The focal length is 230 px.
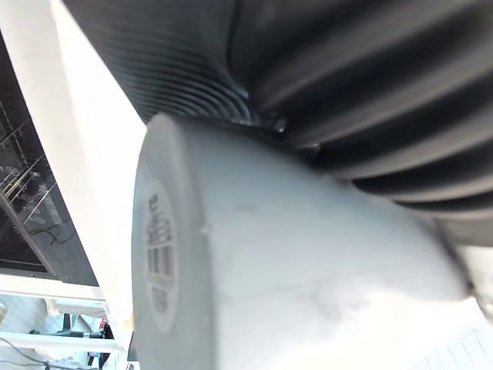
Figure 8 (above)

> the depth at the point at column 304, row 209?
5.7 centimetres
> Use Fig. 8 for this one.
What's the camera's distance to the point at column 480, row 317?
7.4 centimetres
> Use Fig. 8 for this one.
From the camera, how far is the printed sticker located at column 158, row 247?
7.0 centimetres
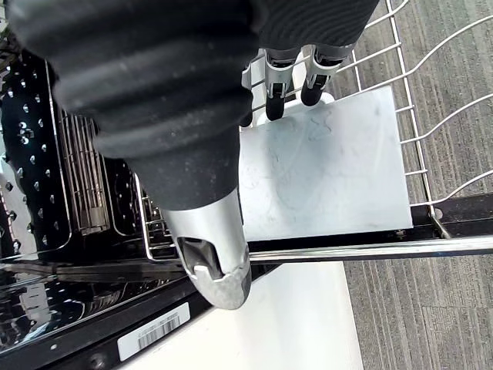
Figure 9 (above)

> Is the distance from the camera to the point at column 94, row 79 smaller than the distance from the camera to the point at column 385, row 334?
Yes
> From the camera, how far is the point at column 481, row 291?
44.7 centimetres
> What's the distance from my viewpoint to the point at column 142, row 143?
5.0 centimetres
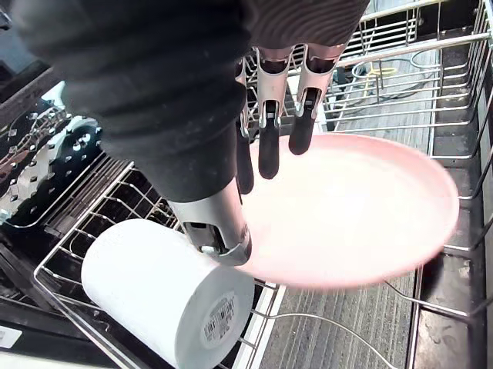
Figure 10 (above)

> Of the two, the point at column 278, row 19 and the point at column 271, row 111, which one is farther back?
The point at column 271, row 111
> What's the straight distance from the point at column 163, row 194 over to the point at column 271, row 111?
9.5 centimetres
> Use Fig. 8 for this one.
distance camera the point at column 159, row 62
7.2 centimetres
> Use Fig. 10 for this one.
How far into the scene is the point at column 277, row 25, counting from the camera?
7.0 centimetres
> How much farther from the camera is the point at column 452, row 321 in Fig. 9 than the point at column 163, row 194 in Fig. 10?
40.0 centimetres
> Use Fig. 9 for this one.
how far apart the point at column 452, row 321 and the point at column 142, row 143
67.4 centimetres
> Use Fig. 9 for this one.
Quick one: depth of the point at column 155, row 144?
5.0 centimetres
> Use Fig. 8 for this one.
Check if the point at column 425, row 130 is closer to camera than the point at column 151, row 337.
Yes
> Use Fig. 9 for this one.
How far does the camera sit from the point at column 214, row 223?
6.6 centimetres
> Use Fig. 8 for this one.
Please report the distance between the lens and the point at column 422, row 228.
6.9 centimetres
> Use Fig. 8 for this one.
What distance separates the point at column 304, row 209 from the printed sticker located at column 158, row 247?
4.5 centimetres
